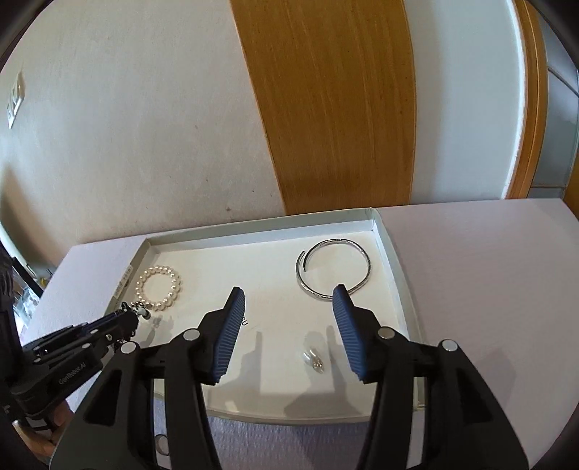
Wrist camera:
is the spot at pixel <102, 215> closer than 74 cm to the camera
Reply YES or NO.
YES.
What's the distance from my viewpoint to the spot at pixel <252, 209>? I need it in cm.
30.4 cm or so.
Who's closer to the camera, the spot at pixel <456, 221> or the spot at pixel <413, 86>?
The spot at pixel <413, 86> is the nearer one.
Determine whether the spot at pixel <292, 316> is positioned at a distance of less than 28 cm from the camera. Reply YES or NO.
YES.
